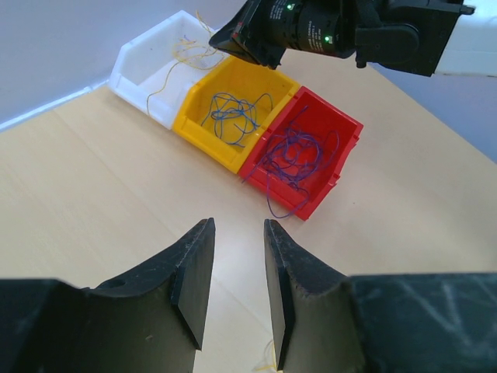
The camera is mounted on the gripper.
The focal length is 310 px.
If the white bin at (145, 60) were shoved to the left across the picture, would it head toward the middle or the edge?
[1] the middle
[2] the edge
2
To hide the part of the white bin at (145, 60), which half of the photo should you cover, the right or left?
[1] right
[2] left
2
